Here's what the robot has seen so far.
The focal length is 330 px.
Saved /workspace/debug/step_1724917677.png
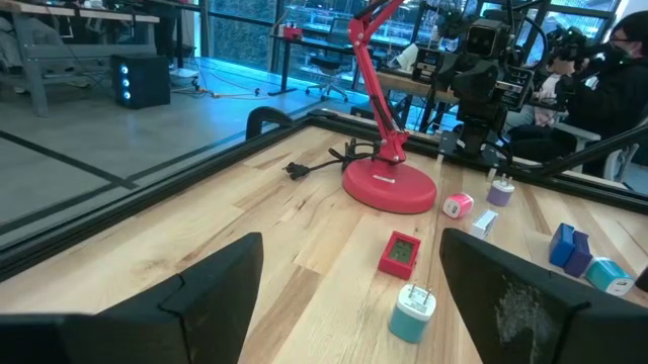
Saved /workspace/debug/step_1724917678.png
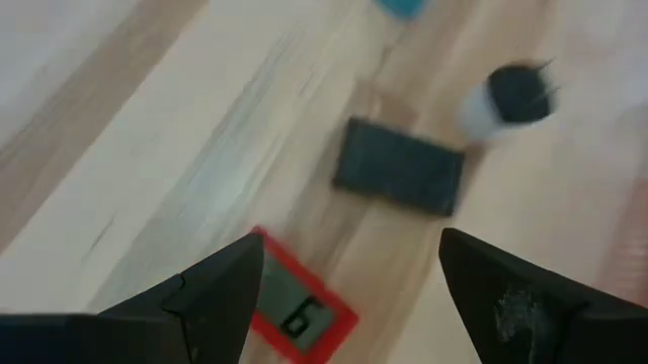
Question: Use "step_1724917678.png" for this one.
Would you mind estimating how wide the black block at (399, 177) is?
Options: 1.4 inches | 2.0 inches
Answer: 1.4 inches

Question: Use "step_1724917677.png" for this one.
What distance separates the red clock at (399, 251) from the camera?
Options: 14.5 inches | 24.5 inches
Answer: 14.5 inches

